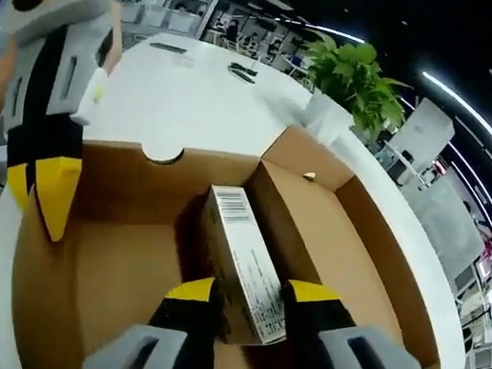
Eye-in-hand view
If a card slides sideways across the lens and the plant located at (x=344, y=71) is still visible after the barcode located at (x=232, y=202) is hidden, which side did the card come from, right or left? Answer in JSON. -> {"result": "left"}
After a horizontal flip of the picture, would the barcode located at (x=232, y=202) sit further to the left or right than the plant located at (x=344, y=71)? Answer in JSON. -> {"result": "right"}
With +z pointing forward from the camera, does the plant located at (x=344, y=71) have the greater z coordinate compared with the barcode located at (x=232, y=202)? Answer in JSON. -> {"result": "yes"}
Suppose the wrist-camera picture is spun 180 degrees. Of the plant located at (x=344, y=71) or the barcode located at (x=232, y=202), which ends up closer to the image's bottom? Answer in JSON. -> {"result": "the plant"}
